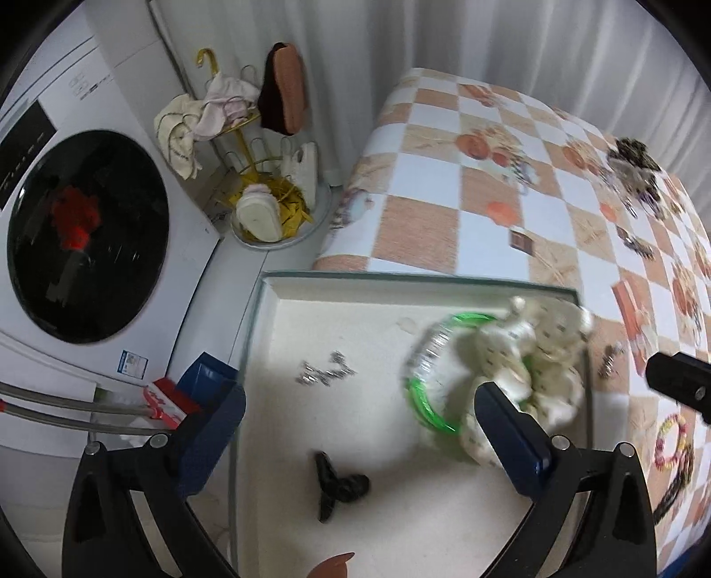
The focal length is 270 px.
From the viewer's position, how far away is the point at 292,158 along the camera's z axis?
0.757 metres

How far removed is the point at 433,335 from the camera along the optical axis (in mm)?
167

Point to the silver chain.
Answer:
[326,376]

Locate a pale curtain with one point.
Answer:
(444, 40)

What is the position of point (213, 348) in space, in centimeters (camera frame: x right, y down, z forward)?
(-45.9, 14.0, 77.0)

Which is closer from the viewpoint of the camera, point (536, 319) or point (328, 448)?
point (536, 319)

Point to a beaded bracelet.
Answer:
(673, 437)

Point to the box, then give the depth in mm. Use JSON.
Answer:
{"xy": [400, 281], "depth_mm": 155}

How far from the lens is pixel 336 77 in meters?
0.525

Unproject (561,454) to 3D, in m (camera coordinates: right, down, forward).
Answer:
(0.059, 0.044, 0.055)

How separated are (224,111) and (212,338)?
0.657 m

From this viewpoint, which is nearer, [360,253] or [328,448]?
[328,448]

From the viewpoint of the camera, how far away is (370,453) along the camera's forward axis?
0.143 m

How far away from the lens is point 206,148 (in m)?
0.889

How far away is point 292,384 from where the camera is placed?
16.3 centimetres

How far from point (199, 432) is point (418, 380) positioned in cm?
11.9

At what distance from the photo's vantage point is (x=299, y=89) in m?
0.498

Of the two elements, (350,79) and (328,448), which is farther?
(350,79)

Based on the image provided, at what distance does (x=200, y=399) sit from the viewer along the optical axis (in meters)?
0.698

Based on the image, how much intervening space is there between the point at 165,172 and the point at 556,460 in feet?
2.817

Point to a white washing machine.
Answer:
(89, 231)

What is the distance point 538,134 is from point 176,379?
1.080 m

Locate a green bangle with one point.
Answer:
(426, 400)
